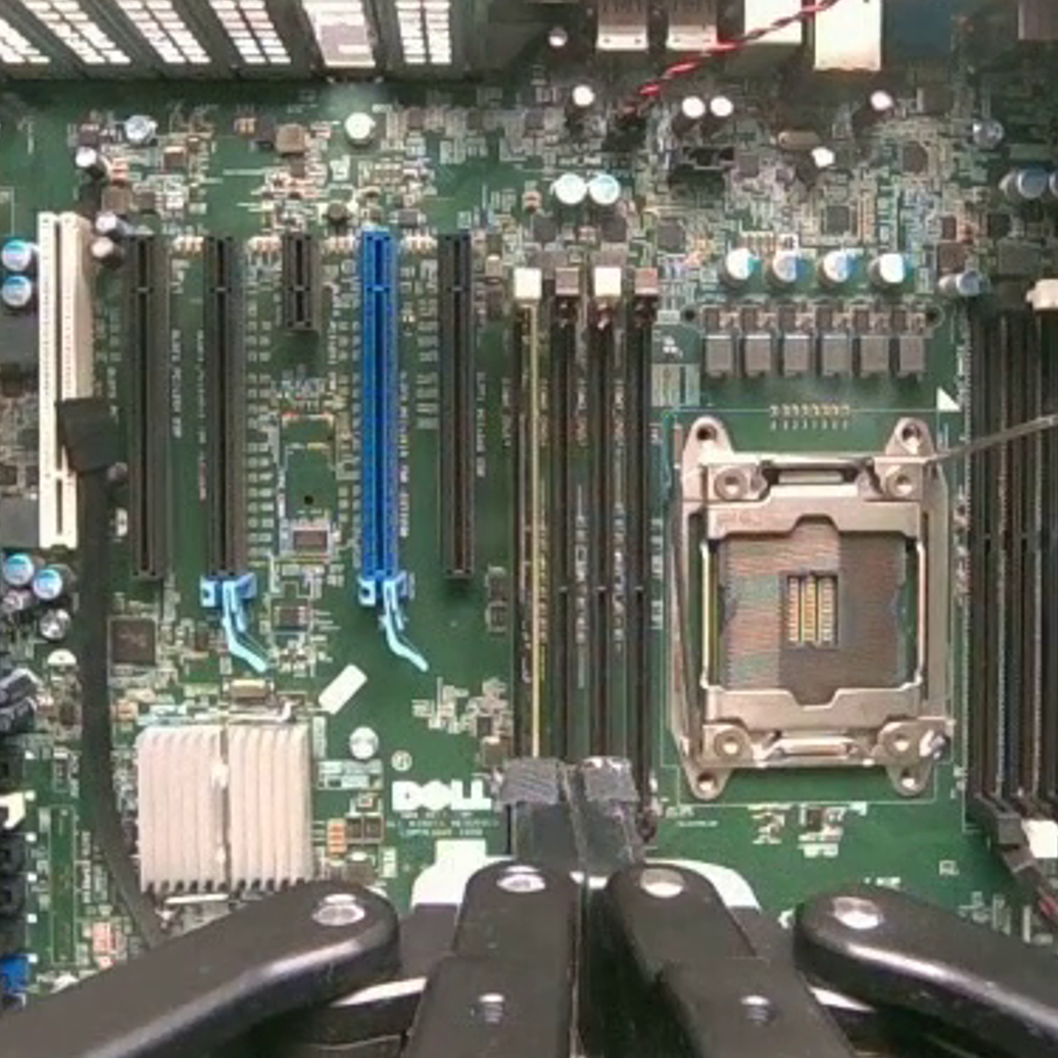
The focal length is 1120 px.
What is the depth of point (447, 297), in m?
0.292
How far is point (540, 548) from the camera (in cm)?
29.9
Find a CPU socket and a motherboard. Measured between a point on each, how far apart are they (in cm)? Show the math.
CPU socket: at (811, 560), depth ≈ 30.1 cm
Motherboard: at (382, 376), depth ≈ 29.2 cm
Gap in the image plane ≈ 12.5 cm
Depth gap = 30.1 - 29.2 = 0.9 cm
Total distance = sqrt(gap in the image plane^2 + depth gap^2) = sqrt(12.5^2 + 0.9^2) = 12.5 cm
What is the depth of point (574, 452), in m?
0.299
